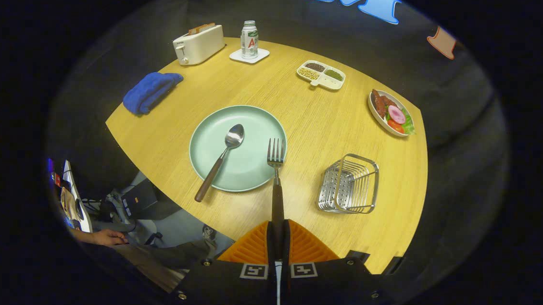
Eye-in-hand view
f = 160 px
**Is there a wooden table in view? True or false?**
true

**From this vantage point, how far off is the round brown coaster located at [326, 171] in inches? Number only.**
round brown coaster not visible

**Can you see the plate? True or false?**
true

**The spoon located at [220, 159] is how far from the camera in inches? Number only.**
11.5

